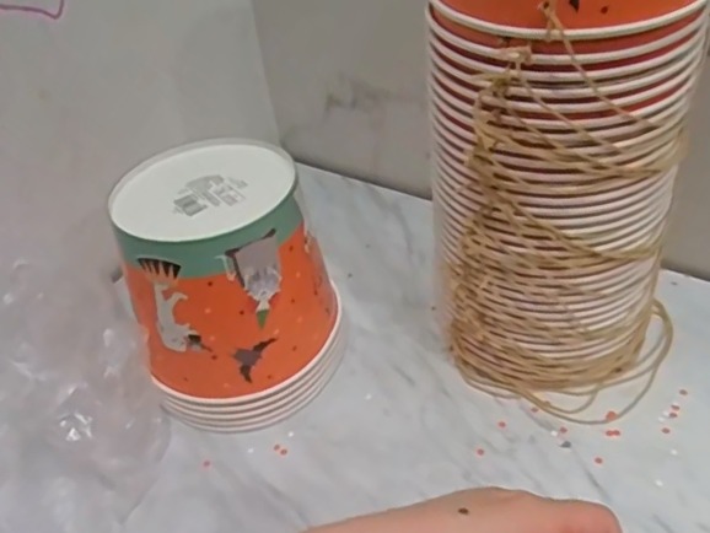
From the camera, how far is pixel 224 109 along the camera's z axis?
72.2cm

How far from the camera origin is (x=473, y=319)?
49.5 cm

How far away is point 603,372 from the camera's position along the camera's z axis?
1.686 ft

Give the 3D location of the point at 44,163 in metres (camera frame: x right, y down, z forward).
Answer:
(-0.265, -0.088, 0.588)

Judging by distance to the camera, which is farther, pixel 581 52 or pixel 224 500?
pixel 224 500

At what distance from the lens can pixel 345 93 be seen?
707 millimetres

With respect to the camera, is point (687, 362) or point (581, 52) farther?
point (687, 362)

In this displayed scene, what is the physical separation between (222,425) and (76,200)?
266 mm

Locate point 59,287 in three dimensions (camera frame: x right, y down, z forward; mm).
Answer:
(-194, 14, 453)

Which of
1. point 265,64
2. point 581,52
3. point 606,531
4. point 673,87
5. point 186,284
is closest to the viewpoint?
point 606,531

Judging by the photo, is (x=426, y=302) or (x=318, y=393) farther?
(x=426, y=302)

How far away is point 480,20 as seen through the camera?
1.203 ft

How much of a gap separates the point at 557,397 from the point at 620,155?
199 millimetres

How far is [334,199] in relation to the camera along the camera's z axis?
728mm

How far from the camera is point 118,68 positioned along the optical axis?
61.4cm

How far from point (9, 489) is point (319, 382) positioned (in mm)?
227

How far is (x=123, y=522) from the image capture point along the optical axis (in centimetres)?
47.2

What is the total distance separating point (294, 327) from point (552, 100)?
9.24 inches

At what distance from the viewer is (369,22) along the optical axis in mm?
664

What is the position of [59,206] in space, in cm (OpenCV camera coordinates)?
(-26.5, -5.3, 61.8)

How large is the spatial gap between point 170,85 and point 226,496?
39.5cm

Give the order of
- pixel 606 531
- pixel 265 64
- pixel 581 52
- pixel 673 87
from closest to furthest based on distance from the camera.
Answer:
1. pixel 606 531
2. pixel 581 52
3. pixel 673 87
4. pixel 265 64

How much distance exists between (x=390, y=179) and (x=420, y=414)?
0.303 m
